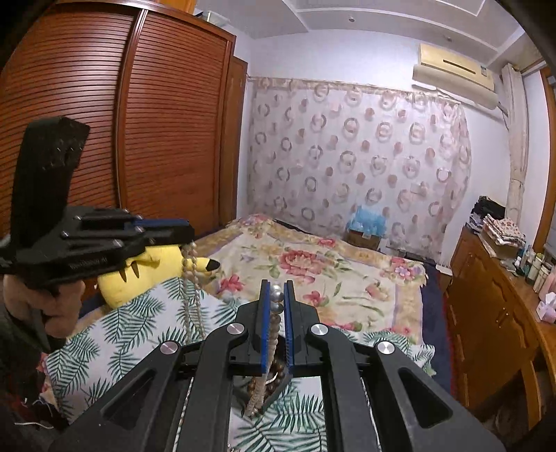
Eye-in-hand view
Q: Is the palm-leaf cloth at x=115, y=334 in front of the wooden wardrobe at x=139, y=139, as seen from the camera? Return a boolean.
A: True
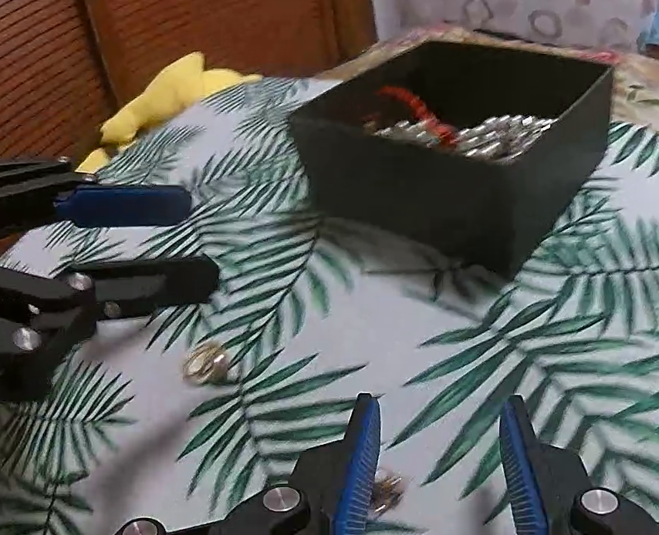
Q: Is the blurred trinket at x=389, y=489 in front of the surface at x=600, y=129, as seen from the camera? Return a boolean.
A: True
